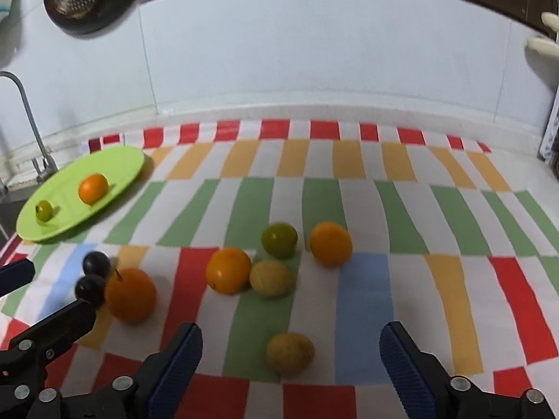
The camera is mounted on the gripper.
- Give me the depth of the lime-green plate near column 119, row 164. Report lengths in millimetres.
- 360 mm.
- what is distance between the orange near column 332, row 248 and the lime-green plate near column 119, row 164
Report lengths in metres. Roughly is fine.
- 0.35 m.
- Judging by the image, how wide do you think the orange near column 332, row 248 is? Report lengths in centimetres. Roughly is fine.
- 4 cm.
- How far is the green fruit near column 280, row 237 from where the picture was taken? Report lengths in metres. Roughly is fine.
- 0.22 m.
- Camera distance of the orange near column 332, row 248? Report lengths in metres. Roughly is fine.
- 0.21 m.
